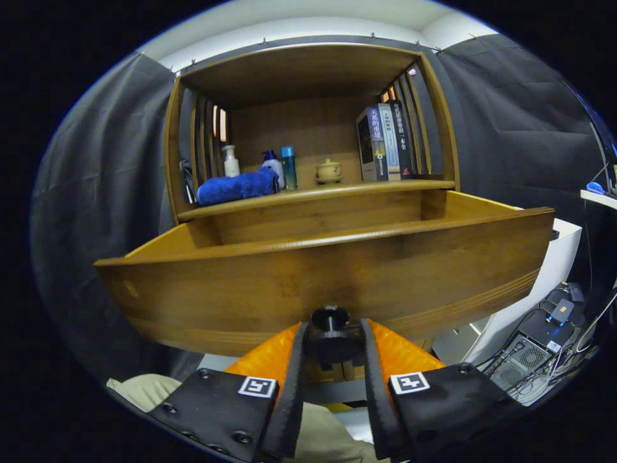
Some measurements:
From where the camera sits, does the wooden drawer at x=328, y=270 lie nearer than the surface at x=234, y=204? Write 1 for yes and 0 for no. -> 1
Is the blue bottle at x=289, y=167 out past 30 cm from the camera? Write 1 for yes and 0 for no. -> 1
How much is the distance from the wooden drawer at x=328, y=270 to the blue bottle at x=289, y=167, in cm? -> Approx. 54 cm
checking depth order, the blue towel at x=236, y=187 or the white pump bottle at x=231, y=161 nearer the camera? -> The blue towel
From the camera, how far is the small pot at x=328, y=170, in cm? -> Approx. 60 cm
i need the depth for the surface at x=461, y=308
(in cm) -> Approx. 15 cm
